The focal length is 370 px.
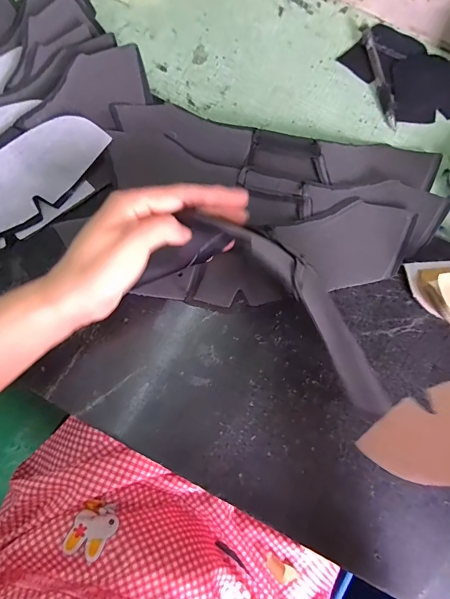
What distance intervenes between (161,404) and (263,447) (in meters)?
0.093

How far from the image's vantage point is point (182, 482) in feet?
1.324

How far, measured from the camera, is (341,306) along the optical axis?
33.6cm

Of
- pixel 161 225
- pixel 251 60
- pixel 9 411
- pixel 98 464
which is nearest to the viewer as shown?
pixel 161 225

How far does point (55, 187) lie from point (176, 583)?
373mm

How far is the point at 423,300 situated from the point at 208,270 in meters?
0.192

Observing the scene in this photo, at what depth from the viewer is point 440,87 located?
415 mm

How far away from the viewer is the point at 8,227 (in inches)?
13.10

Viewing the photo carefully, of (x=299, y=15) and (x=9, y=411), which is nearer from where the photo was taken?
(x=299, y=15)

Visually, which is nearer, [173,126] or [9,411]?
[173,126]

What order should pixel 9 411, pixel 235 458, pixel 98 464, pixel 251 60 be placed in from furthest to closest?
pixel 9 411, pixel 251 60, pixel 98 464, pixel 235 458

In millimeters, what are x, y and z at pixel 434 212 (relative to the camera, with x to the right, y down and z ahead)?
(194, -80, 343)

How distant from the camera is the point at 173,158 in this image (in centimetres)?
35.1

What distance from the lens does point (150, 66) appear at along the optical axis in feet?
1.330

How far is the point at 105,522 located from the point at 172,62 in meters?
0.481

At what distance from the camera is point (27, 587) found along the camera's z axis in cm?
33.9

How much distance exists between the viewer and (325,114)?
1.328ft

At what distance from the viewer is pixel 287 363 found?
0.326 meters

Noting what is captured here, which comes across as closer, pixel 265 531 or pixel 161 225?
pixel 161 225

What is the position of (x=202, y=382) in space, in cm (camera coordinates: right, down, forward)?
(-1.9, 7.2, 32.2)

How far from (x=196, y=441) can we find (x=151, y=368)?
0.237ft

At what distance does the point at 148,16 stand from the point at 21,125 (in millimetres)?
217

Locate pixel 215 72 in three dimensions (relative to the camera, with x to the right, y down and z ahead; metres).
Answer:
(-0.010, -0.253, 0.414)
